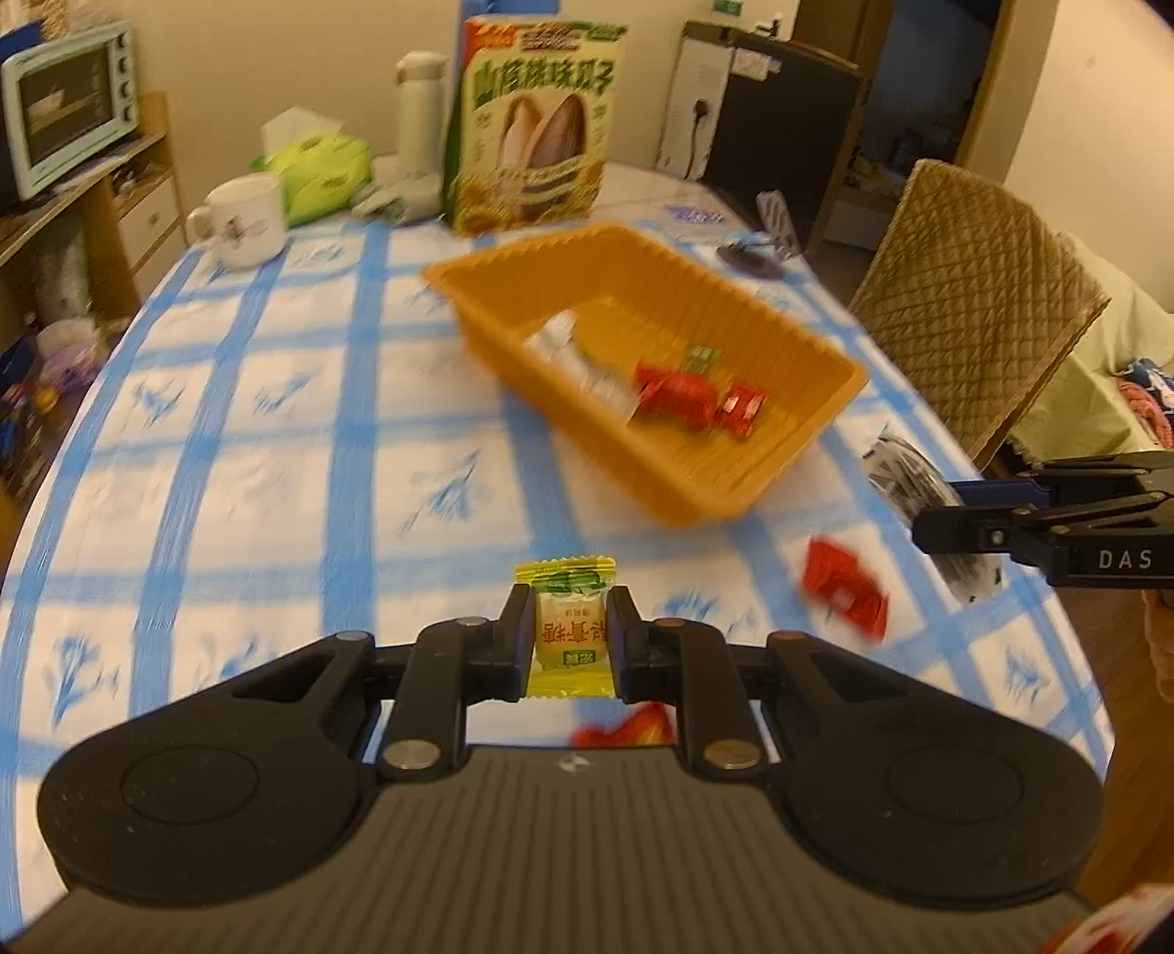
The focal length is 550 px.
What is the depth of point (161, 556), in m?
0.256
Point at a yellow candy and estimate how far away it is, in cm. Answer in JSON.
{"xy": [569, 632], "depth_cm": 13.9}
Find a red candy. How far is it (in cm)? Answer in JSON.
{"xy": [844, 595], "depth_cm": 28.7}
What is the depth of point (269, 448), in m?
0.324
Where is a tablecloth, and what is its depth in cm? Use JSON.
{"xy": [294, 441], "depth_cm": 33.1}
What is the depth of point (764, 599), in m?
0.299
